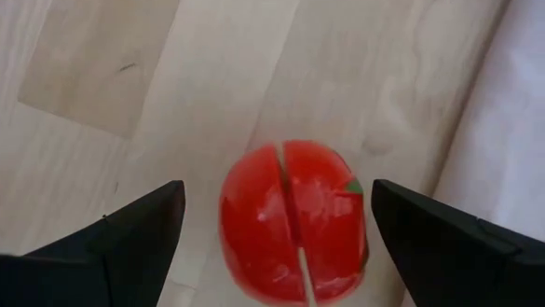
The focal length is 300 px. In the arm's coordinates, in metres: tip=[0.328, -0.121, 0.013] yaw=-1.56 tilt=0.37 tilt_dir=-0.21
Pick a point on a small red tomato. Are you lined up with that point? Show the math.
Small red tomato: at (291, 199)
Spot straight below the gripper: (277, 190)
Offset right in the picture: about -0.001 m
Offset up in the picture: about 0.001 m
Picture right, in the arm's axes = (cos(yaw), sin(yaw)) = (cos(-1.56), sin(-1.56)) = (0.011, -1.000)
Picture up, in the arm's axes = (-sin(yaw), cos(yaw)) = (1.000, 0.011)
Move = offset right * picture right + offset up * picture up = -0.001 * (0.011, -1.000) + 0.001 * (1.000, 0.011) = (0.001, 0.001) m
Goal = tip + move = (0.328, -0.121) + (0.001, 0.001) = (0.329, -0.120) m
Length of the move = sqrt(0.001^2 + 0.001^2) = 0.001 m
Lined up (within 0.02 m)? 0.001 < 0.02, so yes
